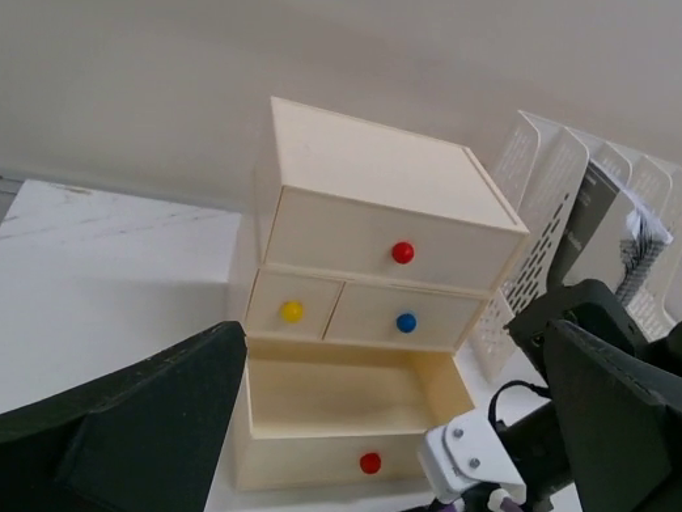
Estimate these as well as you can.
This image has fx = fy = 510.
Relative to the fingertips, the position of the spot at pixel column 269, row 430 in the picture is lower.
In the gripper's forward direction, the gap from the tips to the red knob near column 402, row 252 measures 207 millimetres.
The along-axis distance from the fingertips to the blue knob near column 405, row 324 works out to 193 millimetres.
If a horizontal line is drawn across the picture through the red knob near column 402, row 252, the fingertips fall below it.
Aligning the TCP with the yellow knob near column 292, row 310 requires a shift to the left.
